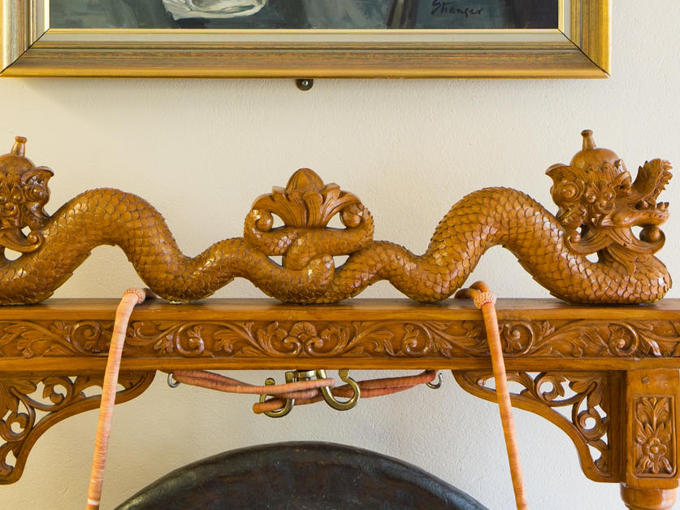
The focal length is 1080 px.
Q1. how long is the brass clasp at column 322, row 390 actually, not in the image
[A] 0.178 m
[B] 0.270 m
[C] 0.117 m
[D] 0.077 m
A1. C

